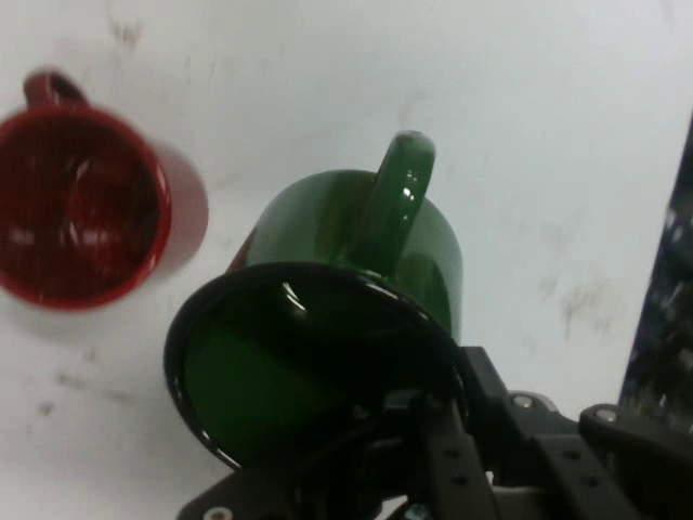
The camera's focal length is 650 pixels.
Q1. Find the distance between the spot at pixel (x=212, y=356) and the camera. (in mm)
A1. The camera is 189 mm from the spot at pixel (x=212, y=356).

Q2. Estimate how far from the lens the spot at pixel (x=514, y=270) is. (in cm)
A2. About 38 cm.

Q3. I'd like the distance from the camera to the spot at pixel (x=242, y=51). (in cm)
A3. It's 39 cm away.

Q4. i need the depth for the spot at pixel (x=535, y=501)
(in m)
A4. That's 0.11 m.

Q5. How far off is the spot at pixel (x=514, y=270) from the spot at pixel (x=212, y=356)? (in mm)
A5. It's about 238 mm.

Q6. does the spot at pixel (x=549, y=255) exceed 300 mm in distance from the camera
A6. Yes.

